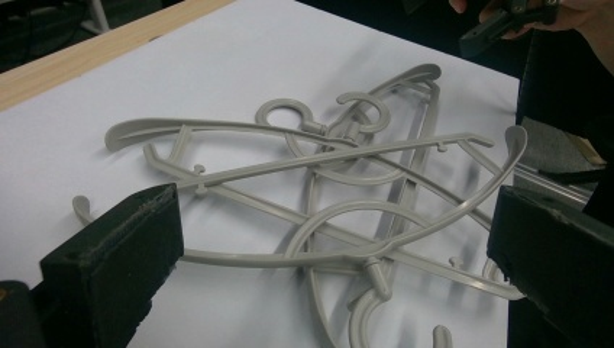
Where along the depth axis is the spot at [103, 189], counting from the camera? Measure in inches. 10.9 in
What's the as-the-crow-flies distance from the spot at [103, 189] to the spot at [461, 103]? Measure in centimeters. 45.4 cm
